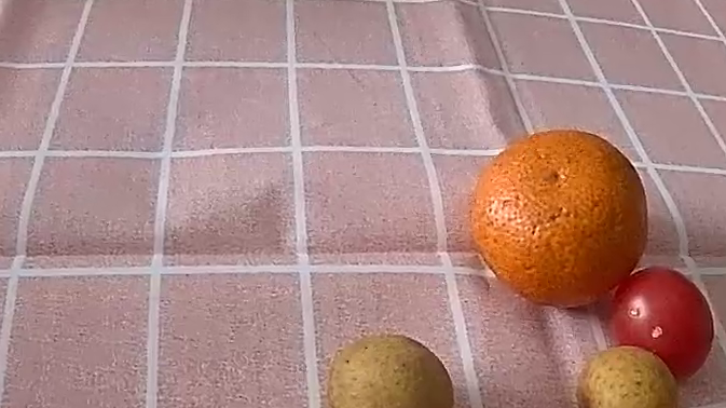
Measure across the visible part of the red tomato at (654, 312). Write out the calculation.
True size ~ 2.9 cm
Edges: (616, 290), (712, 345)
Apparent size = sqrt((712 - 616)**2 + (345 - 290)**2) = 111 px
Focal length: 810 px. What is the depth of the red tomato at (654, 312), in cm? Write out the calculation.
Distance from the camera = focal length * true size / apparent size = 810 * 2.9 / 111 = 21.2 cm
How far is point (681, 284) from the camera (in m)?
0.201
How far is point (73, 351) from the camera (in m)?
0.173
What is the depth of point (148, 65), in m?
0.241
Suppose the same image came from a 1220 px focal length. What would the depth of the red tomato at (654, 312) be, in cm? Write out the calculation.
Distance from the camera = focal length * true size / apparent size = 1220 * 2.9 / 111 = 31.9 cm
